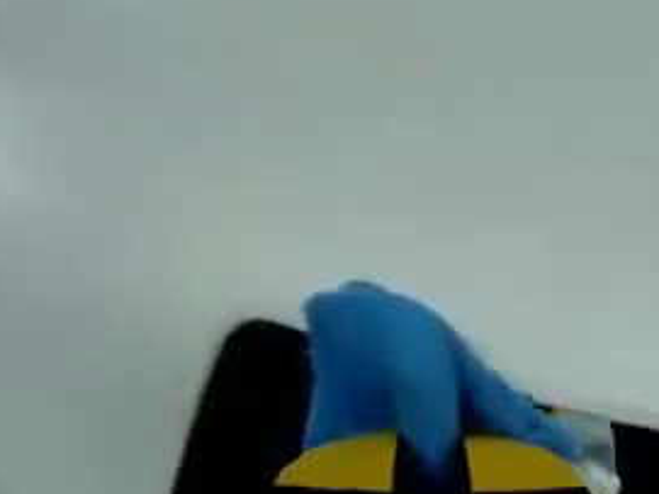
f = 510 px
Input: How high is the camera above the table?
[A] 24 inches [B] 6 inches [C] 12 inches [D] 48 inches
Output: B
